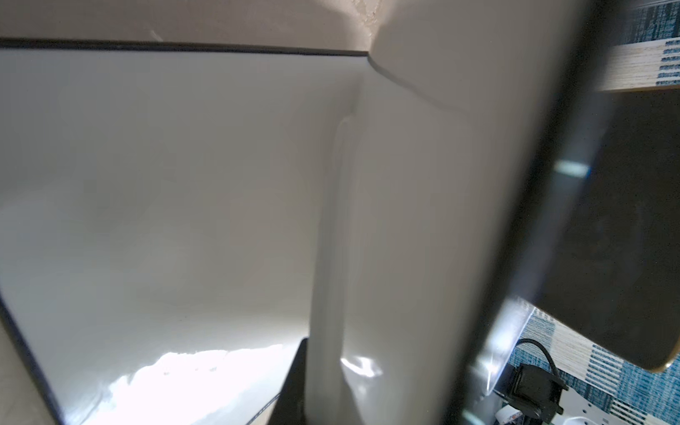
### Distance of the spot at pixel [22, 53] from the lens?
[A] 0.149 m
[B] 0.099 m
[B] 0.099 m

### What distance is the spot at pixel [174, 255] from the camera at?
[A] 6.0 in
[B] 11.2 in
[A] 6.0 in

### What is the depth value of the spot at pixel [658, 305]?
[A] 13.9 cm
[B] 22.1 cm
[B] 22.1 cm

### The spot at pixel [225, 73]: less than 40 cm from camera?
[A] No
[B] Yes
[B] Yes

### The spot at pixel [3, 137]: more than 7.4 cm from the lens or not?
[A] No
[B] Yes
[B] Yes

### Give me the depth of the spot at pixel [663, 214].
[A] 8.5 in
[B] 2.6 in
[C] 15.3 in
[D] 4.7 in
[A] 8.5 in

